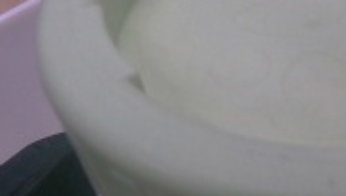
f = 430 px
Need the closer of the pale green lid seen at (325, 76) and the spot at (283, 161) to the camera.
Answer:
The spot at (283, 161).
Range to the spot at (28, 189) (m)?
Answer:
0.075 m.
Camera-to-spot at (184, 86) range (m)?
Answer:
0.073 m.
